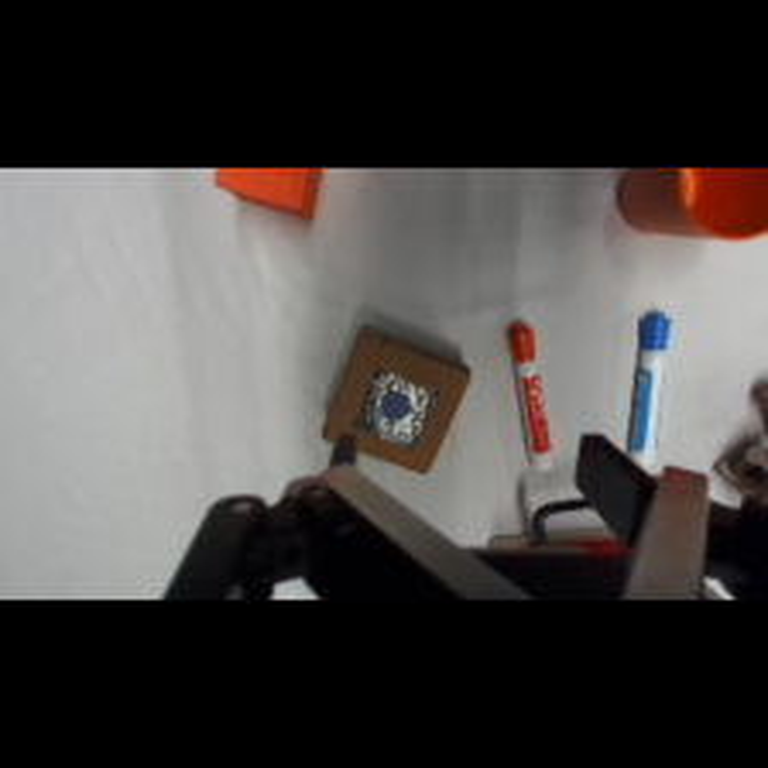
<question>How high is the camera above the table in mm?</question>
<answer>Approximately 332 millimetres</answer>
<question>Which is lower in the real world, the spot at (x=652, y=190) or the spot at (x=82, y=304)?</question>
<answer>The spot at (x=82, y=304)</answer>
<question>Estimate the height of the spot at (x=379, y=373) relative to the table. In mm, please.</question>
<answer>Approximately 37 millimetres</answer>
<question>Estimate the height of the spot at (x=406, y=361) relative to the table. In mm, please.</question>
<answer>Approximately 37 millimetres</answer>
